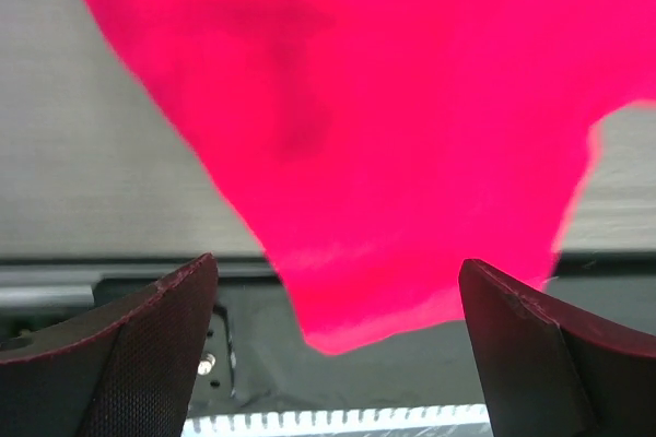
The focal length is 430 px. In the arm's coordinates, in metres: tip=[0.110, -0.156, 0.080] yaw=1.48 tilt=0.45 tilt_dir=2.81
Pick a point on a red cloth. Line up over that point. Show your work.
Red cloth: pixel (389, 110)
Spot straight below the gripper: (326, 195)
Offset right in the image ≈ 0.030 m
Offset up in the image ≈ 0.040 m
Image right, in the arm's axes = (cos(yaw), sin(yaw)) = (cos(1.48), sin(1.48)) = (0.091, 0.996)
Image up, in the arm's axes = (-sin(yaw), cos(yaw)) = (-0.996, 0.091)
Move = offset right × image right + offset up × image up = 0.030 × (0.091, 0.996) + 0.040 × (-0.996, 0.091) = (-0.037, 0.034) m
Target = tip + move = (0.110, -0.156) + (-0.037, 0.034) = (0.073, -0.122) m
Distance to move = √((-0.037)² + 0.034²) = 0.050 m
Lined up before the move (within 0.02 m)? 0.050 ≥ 0.02, so no
